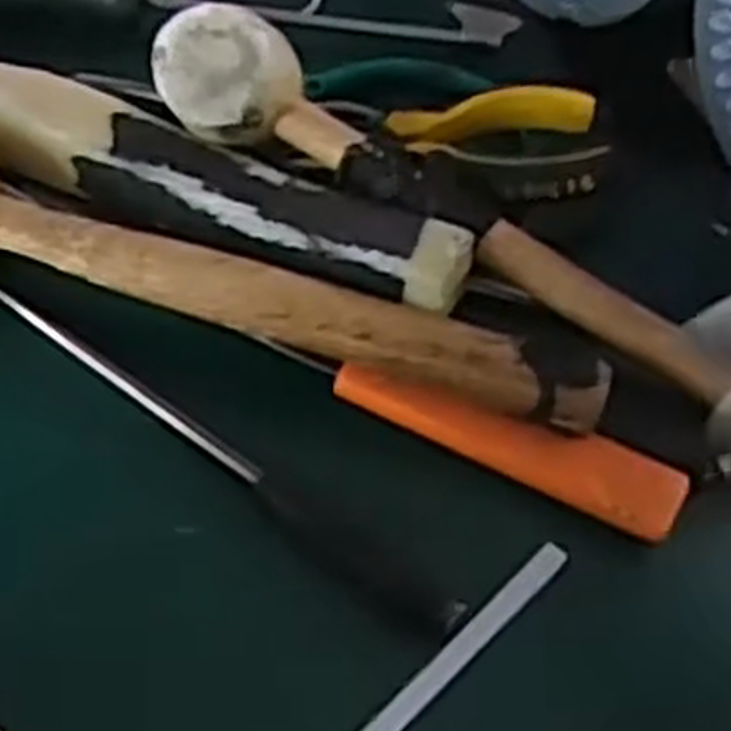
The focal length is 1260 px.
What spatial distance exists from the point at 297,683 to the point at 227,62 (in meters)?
0.206

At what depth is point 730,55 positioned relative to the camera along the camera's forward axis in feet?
1.744

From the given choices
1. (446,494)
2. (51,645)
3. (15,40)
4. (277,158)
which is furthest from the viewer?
(15,40)

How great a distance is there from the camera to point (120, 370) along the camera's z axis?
0.432 metres

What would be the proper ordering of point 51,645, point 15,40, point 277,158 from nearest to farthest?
point 51,645
point 277,158
point 15,40

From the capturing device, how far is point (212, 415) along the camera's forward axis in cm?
42.4

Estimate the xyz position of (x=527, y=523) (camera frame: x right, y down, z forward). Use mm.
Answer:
(53, 52, 415)

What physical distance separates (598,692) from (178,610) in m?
0.134

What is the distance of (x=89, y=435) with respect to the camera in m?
0.416

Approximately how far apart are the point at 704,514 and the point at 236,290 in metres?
0.168

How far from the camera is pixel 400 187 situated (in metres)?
0.445

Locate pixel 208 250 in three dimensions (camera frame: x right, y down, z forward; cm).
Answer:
(-5.4, -3.9, 43.5)

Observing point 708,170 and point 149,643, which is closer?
point 149,643

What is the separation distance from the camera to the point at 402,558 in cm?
40.8

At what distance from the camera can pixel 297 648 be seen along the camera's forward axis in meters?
0.399

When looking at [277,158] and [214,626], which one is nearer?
[214,626]

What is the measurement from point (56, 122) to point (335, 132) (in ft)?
0.330

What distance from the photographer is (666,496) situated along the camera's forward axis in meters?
0.414

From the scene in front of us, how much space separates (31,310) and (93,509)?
3.33 inches

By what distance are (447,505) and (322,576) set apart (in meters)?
0.048

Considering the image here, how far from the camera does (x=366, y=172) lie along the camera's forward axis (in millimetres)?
450

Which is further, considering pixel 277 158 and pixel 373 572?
pixel 277 158

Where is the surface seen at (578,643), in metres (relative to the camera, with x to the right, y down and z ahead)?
(0.067, 0.088, 0.400)
